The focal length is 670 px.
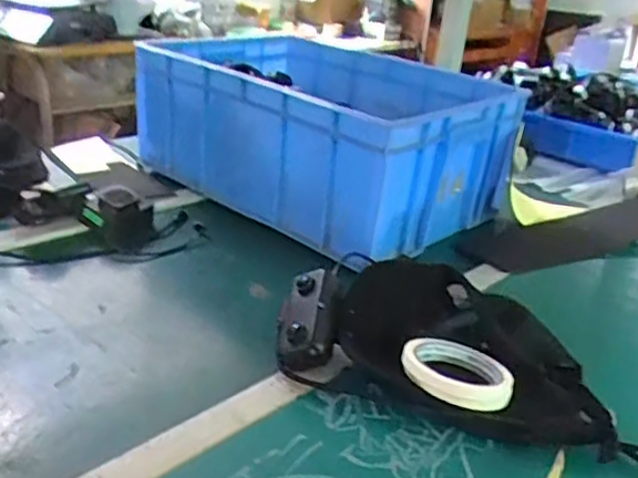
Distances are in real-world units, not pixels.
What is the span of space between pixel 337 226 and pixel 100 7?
1.58 m

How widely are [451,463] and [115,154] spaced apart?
2.700 feet

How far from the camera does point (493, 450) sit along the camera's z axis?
1.756 feet

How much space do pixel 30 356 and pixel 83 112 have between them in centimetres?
166.3

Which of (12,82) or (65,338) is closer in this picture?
(65,338)

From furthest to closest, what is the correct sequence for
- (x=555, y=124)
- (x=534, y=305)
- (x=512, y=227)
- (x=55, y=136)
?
(x=55, y=136) > (x=555, y=124) > (x=512, y=227) > (x=534, y=305)

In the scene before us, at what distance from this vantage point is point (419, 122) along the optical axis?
2.583 feet

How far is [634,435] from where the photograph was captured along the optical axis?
926 mm

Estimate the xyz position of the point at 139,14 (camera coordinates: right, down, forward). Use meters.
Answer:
(-0.628, -0.783, 2.333)

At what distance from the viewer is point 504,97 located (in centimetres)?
90.9

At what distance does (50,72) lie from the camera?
6.520ft

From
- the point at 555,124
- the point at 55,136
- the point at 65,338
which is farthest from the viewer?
the point at 55,136

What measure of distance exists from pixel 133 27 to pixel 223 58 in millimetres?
1511

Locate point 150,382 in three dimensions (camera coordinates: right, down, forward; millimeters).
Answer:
(-155, 132, 614)

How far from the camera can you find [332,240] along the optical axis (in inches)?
34.65

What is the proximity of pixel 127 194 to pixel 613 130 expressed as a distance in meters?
0.85

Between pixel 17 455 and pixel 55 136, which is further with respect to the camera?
pixel 55 136

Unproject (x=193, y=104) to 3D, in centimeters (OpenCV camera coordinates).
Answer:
(-17.9, -19.2, 95.2)

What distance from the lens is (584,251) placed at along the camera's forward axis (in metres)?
1.04

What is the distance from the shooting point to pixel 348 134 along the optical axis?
2.543 feet

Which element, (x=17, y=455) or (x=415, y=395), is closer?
(x=17, y=455)

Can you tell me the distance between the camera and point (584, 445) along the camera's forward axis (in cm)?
54.9

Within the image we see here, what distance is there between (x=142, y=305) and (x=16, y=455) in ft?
0.77
